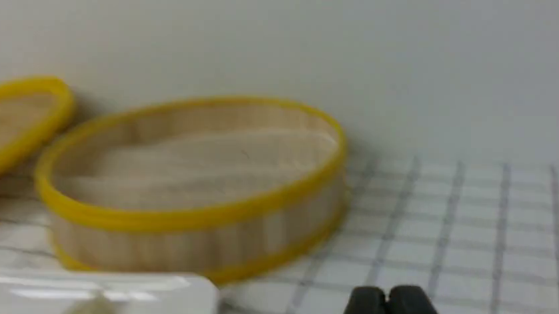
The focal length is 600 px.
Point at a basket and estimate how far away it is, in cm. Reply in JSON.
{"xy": [191, 186], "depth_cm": 54.0}
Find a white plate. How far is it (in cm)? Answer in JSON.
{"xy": [168, 308], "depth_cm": 41.2}
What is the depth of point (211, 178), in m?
0.557
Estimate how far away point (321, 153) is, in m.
0.576
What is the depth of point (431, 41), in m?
0.591
